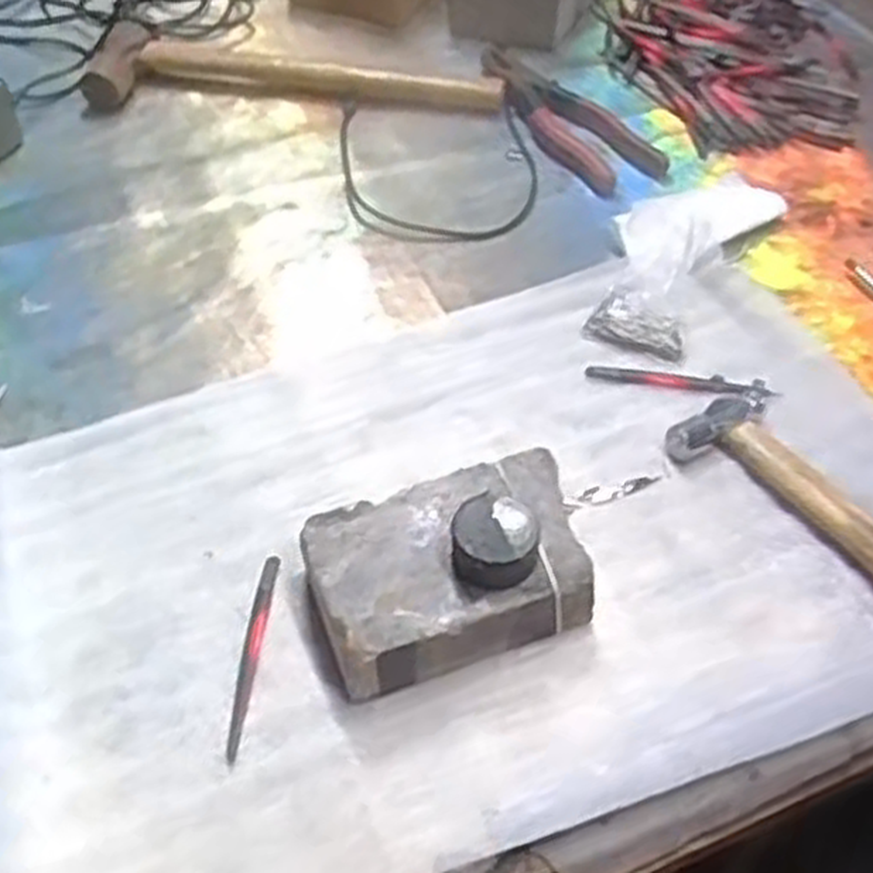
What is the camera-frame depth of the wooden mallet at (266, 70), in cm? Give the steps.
Edge pixels: (81, 78), (500, 81)
Real span across the view ≈ 31.9 cm
Span in the image = √((500 - 81)² + (81 - 78)²) = 419 px
Focal length ≈ 1030 px
Depth = focal length · real span / span in the image = 1030 · 31.9 / 419 = 78.4 cm
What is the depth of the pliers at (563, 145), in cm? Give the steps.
Edge pixels: (491, 48), (664, 181)
Real span across the view ≈ 16.9 cm
Span in the image = √((664 - 491)² + (181 - 48)²) = 218 px
Depth = focal length · real span / span in the image = 1030 · 16.9 / 218 = 79.8 cm
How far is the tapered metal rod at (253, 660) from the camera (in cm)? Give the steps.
Edge pixels: (273, 556), (227, 765)
Real span across the view ≈ 9.8 cm
Span in the image = √((273 - 227)² + (765 - 556)²) = 214 px
Depth = focal length · real span / span in the image = 1030 · 9.8 / 214 = 47.2 cm
